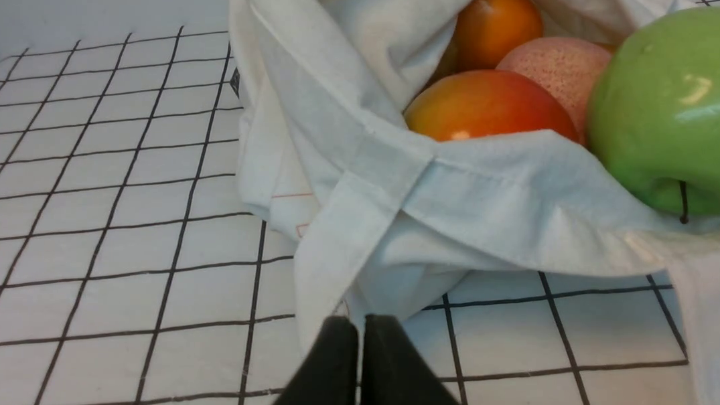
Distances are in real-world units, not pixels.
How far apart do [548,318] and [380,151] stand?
0.432 feet

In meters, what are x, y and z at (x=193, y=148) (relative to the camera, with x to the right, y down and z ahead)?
(-0.111, -0.036, 0.400)

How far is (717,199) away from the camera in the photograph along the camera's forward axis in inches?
8.79

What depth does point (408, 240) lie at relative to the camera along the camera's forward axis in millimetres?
211

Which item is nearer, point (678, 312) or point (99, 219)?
point (678, 312)

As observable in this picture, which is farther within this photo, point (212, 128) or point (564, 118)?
point (212, 128)

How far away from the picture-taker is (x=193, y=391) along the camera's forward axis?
0.26m

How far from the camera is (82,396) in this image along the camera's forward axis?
26.7cm

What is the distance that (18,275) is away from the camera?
0.33 m

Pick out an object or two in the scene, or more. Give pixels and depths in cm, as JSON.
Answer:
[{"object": "bag", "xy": [384, 183], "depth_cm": 20.0}]

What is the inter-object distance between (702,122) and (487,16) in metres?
0.13

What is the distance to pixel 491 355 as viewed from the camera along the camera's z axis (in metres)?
0.26

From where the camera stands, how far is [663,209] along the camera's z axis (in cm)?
23.2

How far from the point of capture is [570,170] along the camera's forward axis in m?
0.21

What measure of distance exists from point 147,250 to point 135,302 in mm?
38

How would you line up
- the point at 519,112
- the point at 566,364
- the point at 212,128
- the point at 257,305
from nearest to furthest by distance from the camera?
the point at 519,112 < the point at 566,364 < the point at 257,305 < the point at 212,128

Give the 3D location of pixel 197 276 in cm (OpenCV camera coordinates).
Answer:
(-8.5, 3.9, 31.3)

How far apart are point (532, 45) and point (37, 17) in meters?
0.44
